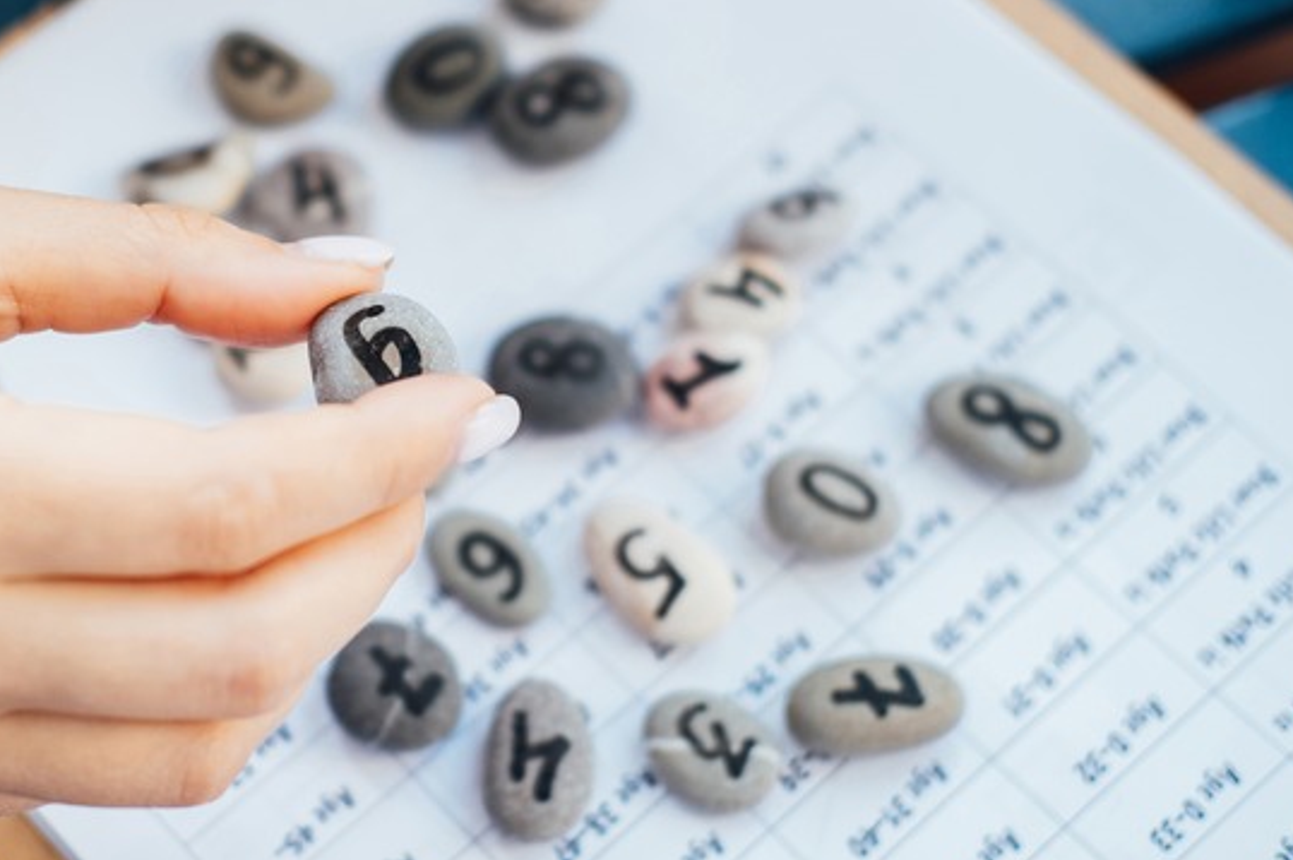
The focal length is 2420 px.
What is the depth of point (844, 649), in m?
0.401
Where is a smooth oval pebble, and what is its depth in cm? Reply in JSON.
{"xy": [873, 705], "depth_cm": 38.8}
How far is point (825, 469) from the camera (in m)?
0.409
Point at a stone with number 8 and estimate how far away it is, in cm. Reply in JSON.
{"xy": [1010, 428], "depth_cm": 40.8}
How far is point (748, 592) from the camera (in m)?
0.407
